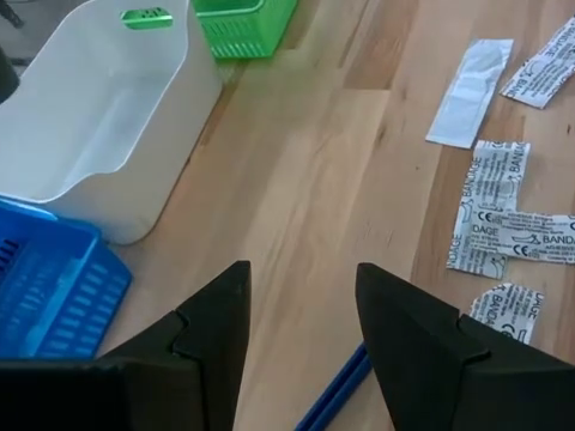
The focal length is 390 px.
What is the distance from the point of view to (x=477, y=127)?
25.5 cm

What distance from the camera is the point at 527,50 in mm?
274

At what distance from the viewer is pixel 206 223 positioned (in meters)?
0.29

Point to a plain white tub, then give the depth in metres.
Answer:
[159,156], 0.288 metres

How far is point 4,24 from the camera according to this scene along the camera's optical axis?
2.88 m

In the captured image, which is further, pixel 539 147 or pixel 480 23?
pixel 480 23

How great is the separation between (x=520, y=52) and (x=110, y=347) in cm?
34.9

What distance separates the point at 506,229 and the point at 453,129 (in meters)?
0.08

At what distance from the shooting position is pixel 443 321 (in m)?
0.07

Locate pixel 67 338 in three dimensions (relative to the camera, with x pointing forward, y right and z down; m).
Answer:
(0.230, -0.135, 0.076)

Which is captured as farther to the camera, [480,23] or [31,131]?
[31,131]

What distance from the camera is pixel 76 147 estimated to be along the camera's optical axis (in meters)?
0.36

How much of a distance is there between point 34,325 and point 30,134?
159mm

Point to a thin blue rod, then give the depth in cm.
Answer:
[337,383], 20.1 cm

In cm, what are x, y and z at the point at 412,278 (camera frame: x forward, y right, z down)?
(22.3, 7.1, 3.6)

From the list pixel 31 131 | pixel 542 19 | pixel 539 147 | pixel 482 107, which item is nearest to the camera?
pixel 539 147

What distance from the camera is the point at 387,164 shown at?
264 millimetres

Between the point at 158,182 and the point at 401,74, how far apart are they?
0.20 metres

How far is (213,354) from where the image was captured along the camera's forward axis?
0.210 feet
